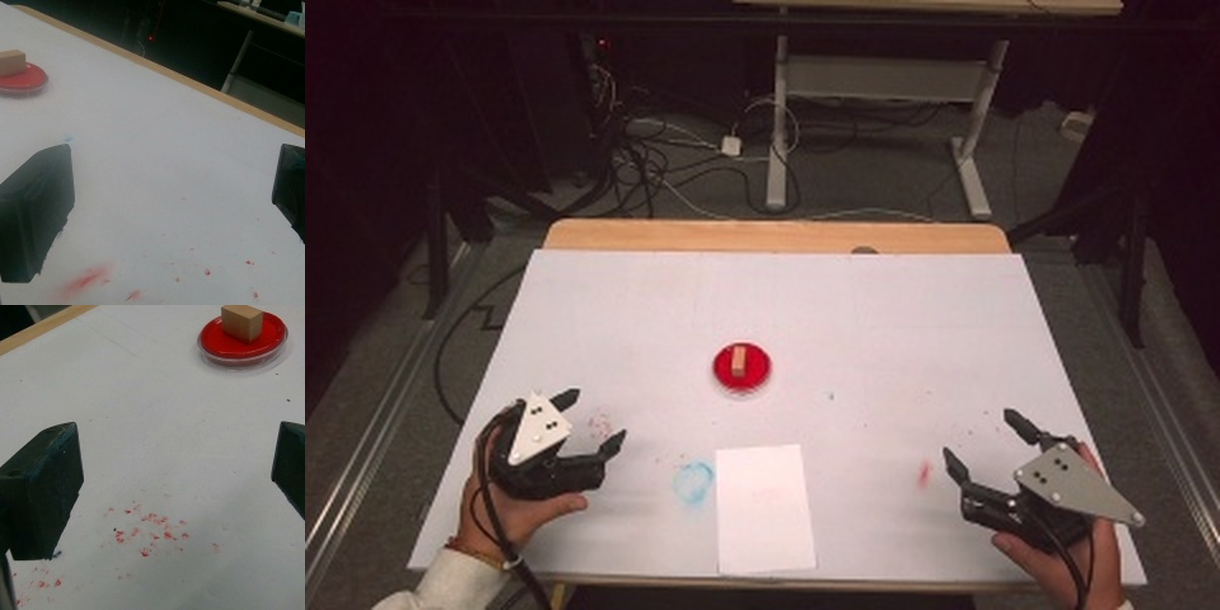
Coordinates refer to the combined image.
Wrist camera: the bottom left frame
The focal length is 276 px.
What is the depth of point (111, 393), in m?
0.257
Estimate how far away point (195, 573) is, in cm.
14.7
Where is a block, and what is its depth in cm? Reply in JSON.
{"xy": [242, 322], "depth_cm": 23.0}
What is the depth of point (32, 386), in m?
0.290
